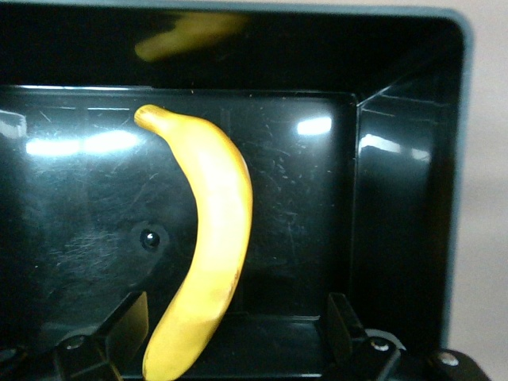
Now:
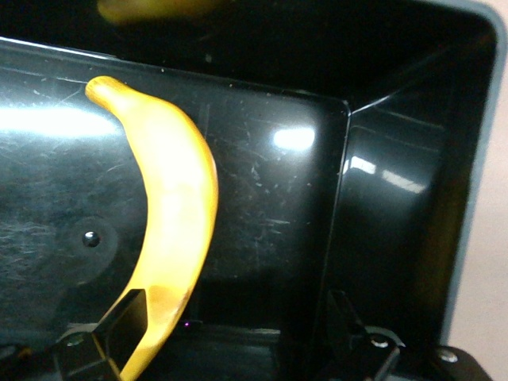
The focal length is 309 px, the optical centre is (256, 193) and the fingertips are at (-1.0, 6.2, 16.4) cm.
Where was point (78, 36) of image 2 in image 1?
[122, 75]
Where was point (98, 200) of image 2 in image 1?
[154, 206]
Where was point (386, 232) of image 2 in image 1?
[400, 199]
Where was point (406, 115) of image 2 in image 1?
[404, 100]
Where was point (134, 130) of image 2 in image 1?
[178, 146]
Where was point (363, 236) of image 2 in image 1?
[381, 206]
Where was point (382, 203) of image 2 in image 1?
[394, 174]
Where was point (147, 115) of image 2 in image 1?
[188, 133]
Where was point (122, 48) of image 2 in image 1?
[157, 79]
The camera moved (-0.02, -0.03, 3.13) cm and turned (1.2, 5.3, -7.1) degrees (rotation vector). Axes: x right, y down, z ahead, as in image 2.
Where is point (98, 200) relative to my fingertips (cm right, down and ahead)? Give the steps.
In image 1: (154, 206)
Lens distortion: small
Corrected for the turn = (154, 206) rotated by (-1.2, -5.3, 7.1) degrees = (120, 198)
Disparity in x = 120 - 98 = 22 px
Pixels from centre = 120 - 256 = -136 px
Depth = (focal length * move right - pixels from centre * move ahead) / disparity = (309 * (-0.02) - (-136) * 3.13) / 22 = (-6.18 - (-425.68)) / 22 = 419.5 / 22 = 19.1 cm
Right of the camera = (x - centre x) * depth / focal length = (98 - 256) * 19.1 / 309 = -9.8 cm
Down from the camera = (y - centre y) * depth / focal length = (200 - 193) * 19.1 / 309 = 0.4 cm
Offset = (right, down, depth) - fingertips = (-9.8, 0.4, 19.1) - (-1.0, 6.2, 16.4) = (-8.8, -5.8, 2.7) cm
Between the fingers? no
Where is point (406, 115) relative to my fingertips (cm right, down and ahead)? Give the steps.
In image 1: (404, 100)
Lens distortion: small
Corrected for the turn = (404, 100) rotated by (-1.2, -5.3, 7.1) degrees = (379, 127)
Disparity in x = 379 - 406 = -27 px
Pixels from centre = 379 - 256 = 123 px
Depth = (focal length * move right - pixels from centre * move ahead) / disparity = (309 * (-0.02) - 123 * 3.13) / (-27) = (-6.18 - 384.99) / (-27) = -391.17 / (-27) = 14.5 cm
Right of the camera = (x - centre x) * depth / focal length = (406 - 256) * 14.5 / 309 = 7.0 cm
Down from the camera = (y - centre y) * depth / focal length = (115 - 193) * 14.5 / 309 = -3.7 cm
Offset = (right, down, depth) - fingertips = (7.0, -3.7, 14.5) - (-1.0, 6.2, 16.4) = (8.0, -9.9, -1.9) cm
Between the fingers? no
